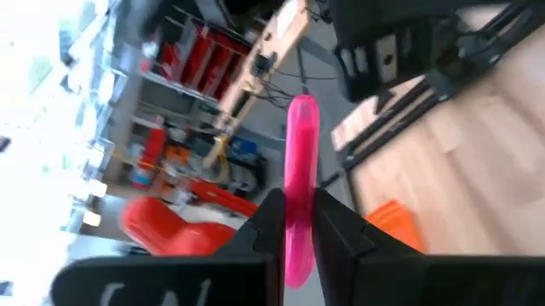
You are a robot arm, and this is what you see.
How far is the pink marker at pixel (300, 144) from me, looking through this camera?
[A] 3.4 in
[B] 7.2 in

A

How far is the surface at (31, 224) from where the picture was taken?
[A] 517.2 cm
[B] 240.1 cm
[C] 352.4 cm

C

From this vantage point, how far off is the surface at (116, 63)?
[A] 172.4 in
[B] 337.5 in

A

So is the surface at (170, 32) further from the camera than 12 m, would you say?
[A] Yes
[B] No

B

